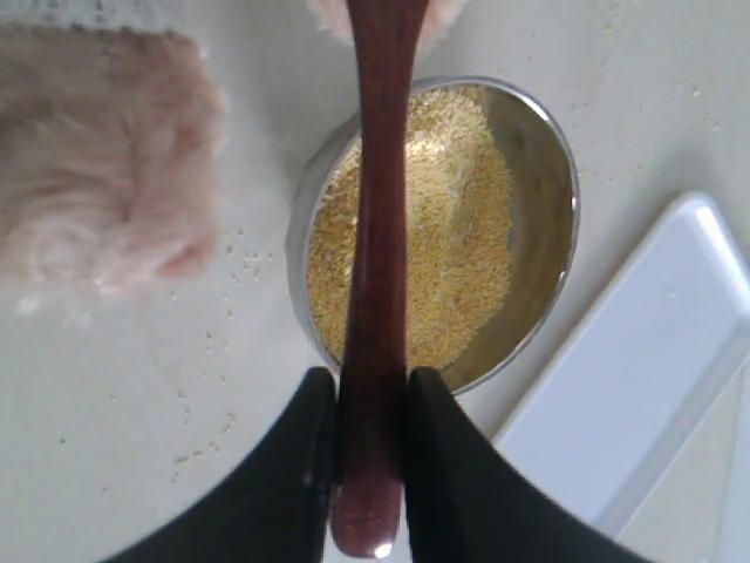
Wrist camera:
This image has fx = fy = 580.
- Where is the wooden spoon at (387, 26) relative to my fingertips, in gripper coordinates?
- right: 0.3 centimeters / up: 7.4 centimeters / forward: 1.2 centimeters
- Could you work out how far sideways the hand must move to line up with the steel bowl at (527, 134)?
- right: 6.9 centimeters
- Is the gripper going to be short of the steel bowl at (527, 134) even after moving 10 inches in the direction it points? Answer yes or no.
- no
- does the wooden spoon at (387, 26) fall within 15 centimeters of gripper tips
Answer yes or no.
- yes
